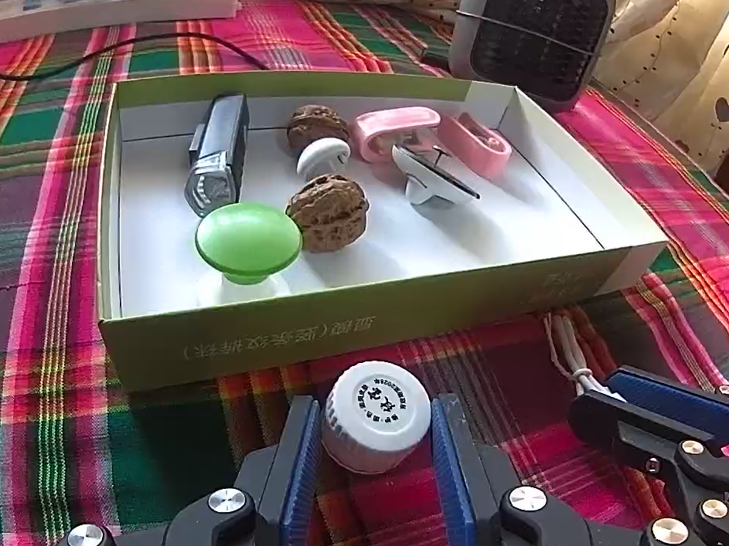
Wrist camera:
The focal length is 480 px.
Prompt: What is the position of the power strip in centimetres, measured from the camera along the axes x right, y down, z forward?
Response: (-23.2, -24.0, 31.1)

Prompt: Suppose the camera sits at the origin with axes x right, y down, z forward. Where, in centimetres, is the green knob?
Response: (-3.8, -1.3, 13.9)

